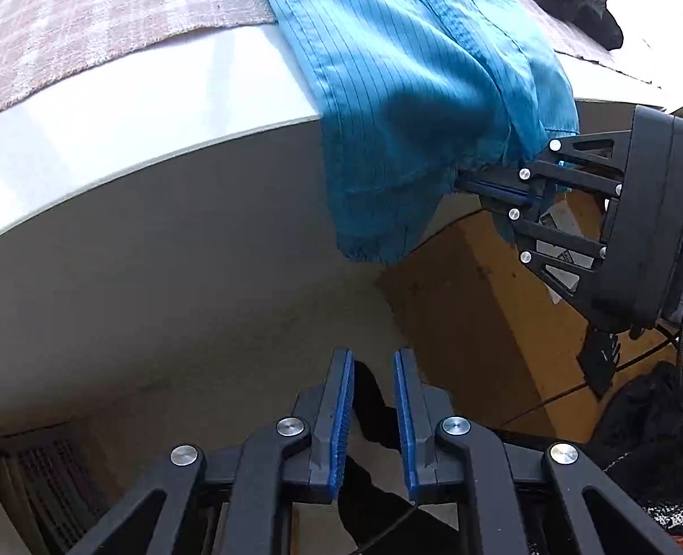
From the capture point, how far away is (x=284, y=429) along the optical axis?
0.08m

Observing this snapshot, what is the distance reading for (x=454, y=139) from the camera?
0.663 feet

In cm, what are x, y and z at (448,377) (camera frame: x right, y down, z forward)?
(29.0, 27.8, 91.2)

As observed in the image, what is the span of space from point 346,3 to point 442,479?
0.752 ft

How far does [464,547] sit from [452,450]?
2.7 centimetres

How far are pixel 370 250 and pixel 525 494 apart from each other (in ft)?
0.68

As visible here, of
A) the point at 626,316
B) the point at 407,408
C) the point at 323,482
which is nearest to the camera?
the point at 323,482

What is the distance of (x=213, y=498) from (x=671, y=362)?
1.42m

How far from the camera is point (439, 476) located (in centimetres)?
7.0

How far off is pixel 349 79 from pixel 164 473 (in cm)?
17.6

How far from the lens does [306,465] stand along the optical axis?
77 millimetres

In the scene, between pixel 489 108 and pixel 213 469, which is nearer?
pixel 213 469

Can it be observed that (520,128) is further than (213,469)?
Yes

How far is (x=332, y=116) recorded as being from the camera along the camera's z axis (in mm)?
160

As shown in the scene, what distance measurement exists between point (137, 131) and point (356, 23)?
0.13 m

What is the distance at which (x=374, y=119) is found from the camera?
6.51 inches

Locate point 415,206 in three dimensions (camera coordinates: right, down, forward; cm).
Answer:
(5.0, -4.8, 23.2)

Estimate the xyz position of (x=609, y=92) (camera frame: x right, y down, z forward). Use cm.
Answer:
(37.3, -26.2, 33.9)

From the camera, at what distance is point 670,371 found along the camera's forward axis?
746 mm

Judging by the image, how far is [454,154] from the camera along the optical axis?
0.696ft

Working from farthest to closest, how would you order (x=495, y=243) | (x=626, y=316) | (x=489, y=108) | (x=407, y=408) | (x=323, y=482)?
(x=495, y=243)
(x=489, y=108)
(x=626, y=316)
(x=407, y=408)
(x=323, y=482)

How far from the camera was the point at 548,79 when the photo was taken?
0.21 metres
